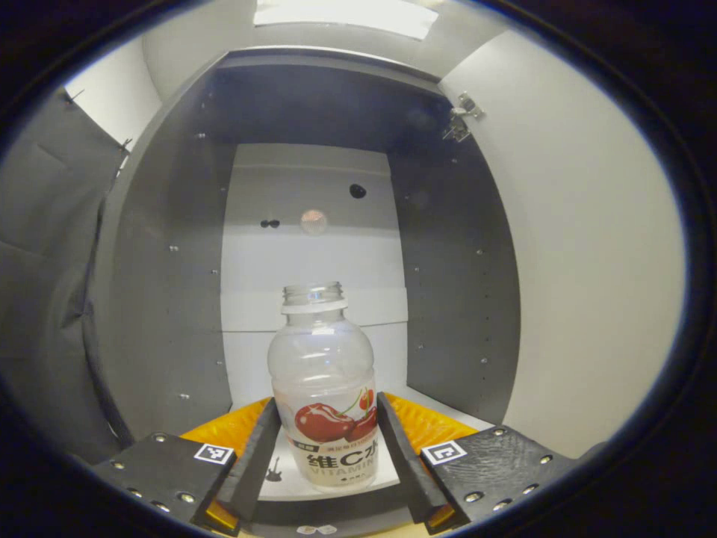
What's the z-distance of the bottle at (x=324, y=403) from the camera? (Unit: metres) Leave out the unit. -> 0.098
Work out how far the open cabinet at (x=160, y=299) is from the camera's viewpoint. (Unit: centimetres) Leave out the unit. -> 15.1
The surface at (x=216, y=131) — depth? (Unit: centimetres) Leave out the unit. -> 27.3
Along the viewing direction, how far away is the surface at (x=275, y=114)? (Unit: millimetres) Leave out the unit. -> 348
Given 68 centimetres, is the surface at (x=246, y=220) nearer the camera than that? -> yep
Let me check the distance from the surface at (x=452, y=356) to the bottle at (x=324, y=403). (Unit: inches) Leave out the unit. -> 12.3
